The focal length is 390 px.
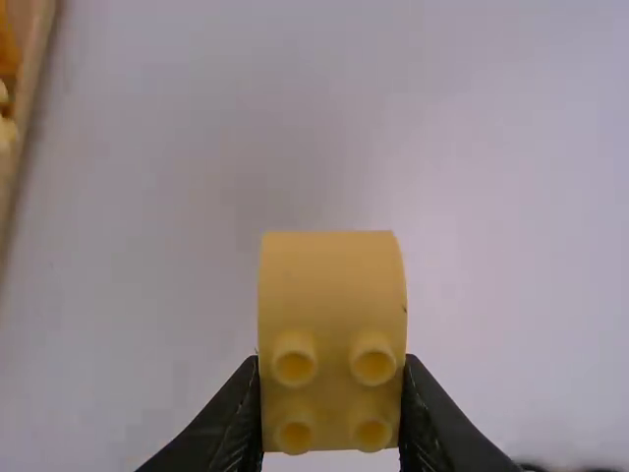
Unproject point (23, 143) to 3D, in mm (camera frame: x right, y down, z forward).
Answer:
(-135, -44, 172)

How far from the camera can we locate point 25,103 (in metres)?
0.165

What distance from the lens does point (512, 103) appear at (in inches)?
7.17

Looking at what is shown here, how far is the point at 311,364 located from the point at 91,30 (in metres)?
0.179

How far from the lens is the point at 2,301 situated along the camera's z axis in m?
0.191

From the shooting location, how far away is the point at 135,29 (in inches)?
6.69

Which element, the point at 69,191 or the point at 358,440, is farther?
the point at 69,191

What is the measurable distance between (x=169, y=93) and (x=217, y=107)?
0.074ft

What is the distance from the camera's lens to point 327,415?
0.085 meters

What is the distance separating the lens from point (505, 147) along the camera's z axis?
18.6cm

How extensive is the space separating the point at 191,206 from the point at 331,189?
2.71 inches

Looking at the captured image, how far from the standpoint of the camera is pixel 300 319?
83 mm

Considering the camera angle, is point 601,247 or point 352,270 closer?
point 352,270

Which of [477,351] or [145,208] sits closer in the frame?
[145,208]

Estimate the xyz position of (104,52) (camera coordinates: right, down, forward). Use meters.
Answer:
(-0.098, -0.084, 0.171)

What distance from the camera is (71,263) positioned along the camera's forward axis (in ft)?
0.621

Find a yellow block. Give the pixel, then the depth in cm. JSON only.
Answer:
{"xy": [332, 285], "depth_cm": 8.4}
